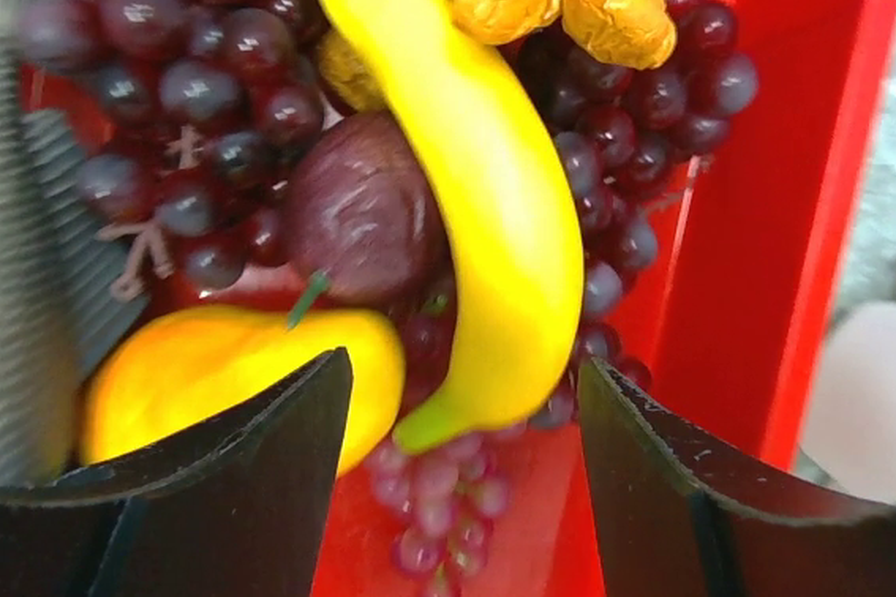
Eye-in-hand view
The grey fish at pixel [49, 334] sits twelve centimetres from the gripper's fingertips.
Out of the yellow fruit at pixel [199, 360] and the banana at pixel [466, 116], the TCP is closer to the banana.
